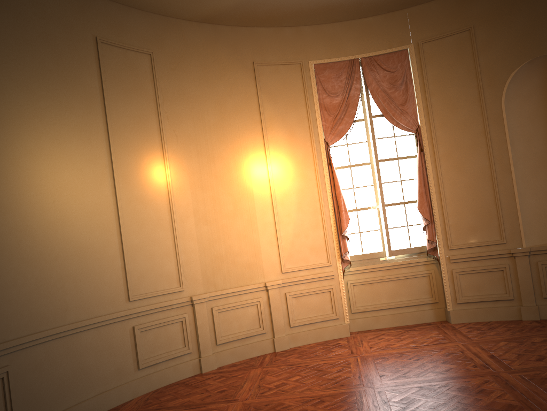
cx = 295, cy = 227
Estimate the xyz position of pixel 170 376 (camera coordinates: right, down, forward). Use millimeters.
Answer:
(-1368, 1625, 5175)

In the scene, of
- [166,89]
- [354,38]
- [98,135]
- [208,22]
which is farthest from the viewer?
[354,38]

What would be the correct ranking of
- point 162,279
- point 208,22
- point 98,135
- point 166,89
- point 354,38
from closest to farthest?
point 98,135 < point 162,279 < point 166,89 < point 208,22 < point 354,38

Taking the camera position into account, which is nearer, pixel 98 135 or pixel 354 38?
pixel 98 135

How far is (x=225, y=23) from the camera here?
20.1 feet

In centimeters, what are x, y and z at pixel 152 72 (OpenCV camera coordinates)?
(-167, -180, 553)

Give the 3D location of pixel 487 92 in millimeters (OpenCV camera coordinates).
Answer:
(2447, -1707, 6020)

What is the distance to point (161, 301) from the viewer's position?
5.25 meters

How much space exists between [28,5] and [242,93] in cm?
256

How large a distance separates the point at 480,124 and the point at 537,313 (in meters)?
2.45

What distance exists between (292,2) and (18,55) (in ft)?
10.4

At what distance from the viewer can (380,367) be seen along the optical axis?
468 cm

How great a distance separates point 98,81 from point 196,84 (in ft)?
4.15

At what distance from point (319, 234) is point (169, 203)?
2.02 meters

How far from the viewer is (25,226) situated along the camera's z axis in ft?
13.1

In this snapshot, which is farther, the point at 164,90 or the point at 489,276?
the point at 489,276

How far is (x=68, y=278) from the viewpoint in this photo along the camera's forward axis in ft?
14.3

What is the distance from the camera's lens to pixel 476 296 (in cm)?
614

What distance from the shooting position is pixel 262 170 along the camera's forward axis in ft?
20.4

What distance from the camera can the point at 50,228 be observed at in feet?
14.0

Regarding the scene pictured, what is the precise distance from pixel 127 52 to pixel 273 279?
319cm

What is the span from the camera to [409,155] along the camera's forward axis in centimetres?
658

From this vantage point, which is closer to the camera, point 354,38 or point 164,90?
point 164,90
